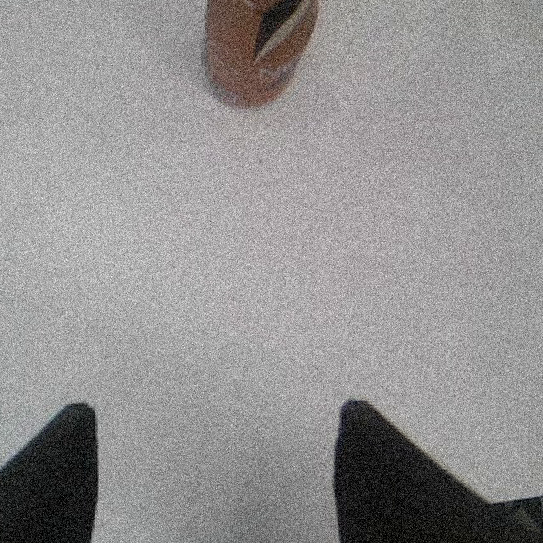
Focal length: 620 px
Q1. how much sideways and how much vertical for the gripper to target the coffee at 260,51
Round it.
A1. 2cm right, 7cm up.

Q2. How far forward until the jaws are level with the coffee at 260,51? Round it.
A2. About 23cm.

